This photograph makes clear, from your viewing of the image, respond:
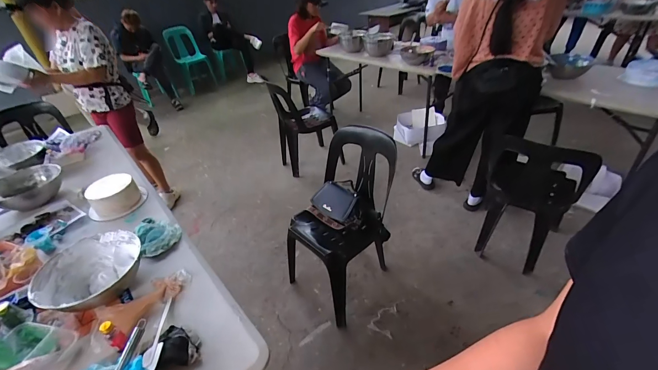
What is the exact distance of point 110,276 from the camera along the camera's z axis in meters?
0.82

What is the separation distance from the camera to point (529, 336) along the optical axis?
0.36 meters

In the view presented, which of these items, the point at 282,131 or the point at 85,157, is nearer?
the point at 85,157

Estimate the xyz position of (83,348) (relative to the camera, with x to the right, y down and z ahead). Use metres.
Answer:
(-0.556, 0.370, 0.715)

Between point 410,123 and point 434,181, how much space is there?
611 millimetres

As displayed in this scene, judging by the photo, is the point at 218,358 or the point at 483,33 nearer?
the point at 218,358

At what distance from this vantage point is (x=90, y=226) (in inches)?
41.20

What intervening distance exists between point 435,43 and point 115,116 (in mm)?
2226

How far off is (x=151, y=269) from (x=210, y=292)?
0.561 ft

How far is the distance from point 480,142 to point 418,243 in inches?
25.10

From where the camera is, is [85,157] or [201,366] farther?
[85,157]

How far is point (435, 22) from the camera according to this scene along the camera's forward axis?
2.14 meters

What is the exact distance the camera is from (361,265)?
1680 mm

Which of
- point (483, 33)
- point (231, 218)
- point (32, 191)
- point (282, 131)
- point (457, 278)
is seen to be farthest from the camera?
point (282, 131)

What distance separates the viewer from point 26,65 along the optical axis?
1.66 m

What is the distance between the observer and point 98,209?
1067 millimetres

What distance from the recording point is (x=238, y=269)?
5.844 ft

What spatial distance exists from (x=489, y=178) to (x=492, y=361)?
1.42 meters

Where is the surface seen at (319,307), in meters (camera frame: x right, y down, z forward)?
(-0.045, 0.605, 1.562)

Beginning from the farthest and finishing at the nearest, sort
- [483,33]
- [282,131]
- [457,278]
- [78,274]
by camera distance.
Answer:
[282,131] → [457,278] → [483,33] → [78,274]

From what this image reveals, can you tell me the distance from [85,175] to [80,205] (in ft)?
0.73

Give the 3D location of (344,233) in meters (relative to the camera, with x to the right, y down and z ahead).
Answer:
(0.070, 0.219, 1.413)

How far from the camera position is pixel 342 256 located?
49.60 inches
